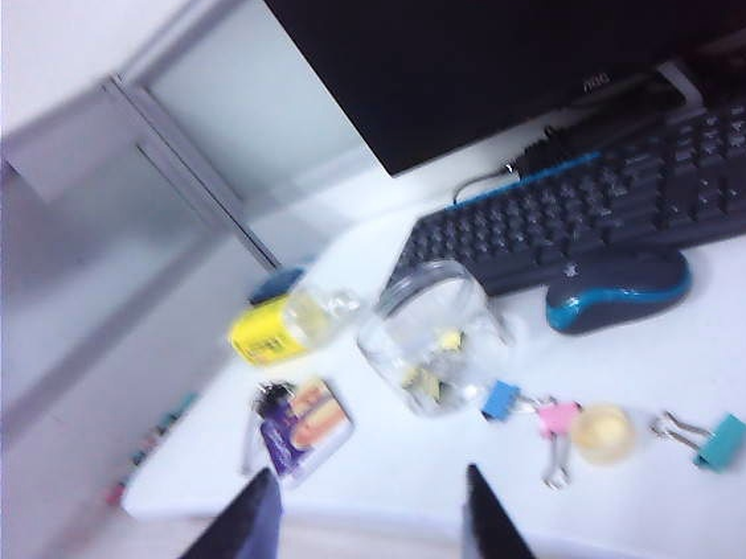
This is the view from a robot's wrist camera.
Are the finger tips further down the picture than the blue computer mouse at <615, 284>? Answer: Yes.
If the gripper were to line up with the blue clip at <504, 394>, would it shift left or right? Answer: Right.
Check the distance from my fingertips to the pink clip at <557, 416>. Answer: Roughly 0.27 m.
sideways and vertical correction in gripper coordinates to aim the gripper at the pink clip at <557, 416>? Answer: Right by 0.08 m, down by 0.19 m.
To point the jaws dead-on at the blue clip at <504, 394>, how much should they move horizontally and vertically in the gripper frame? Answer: Right by 0.05 m, down by 0.21 m.
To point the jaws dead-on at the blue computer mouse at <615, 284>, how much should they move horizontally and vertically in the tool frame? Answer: Right by 0.12 m, down by 0.14 m.
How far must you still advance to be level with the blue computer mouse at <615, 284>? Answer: Roughly 0.25 m.
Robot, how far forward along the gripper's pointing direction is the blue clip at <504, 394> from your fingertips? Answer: Roughly 0.22 m.
